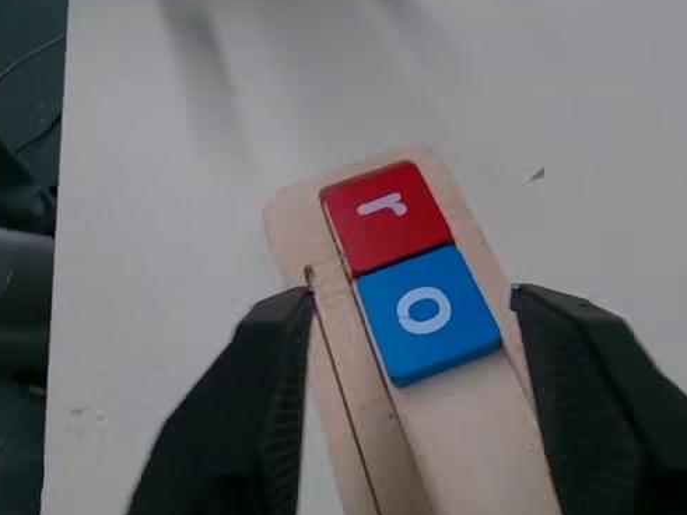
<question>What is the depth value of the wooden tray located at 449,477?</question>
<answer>About 14.1cm from the camera.</answer>
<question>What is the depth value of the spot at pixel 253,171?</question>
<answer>About 22.1cm from the camera.</answer>
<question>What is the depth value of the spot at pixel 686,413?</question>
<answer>About 6.5cm from the camera.</answer>
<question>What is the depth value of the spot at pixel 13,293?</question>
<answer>About 38.9cm from the camera.</answer>
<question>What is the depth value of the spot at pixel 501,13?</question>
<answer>About 25.0cm from the camera.</answer>
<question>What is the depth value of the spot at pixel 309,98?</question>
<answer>About 23.8cm from the camera.</answer>
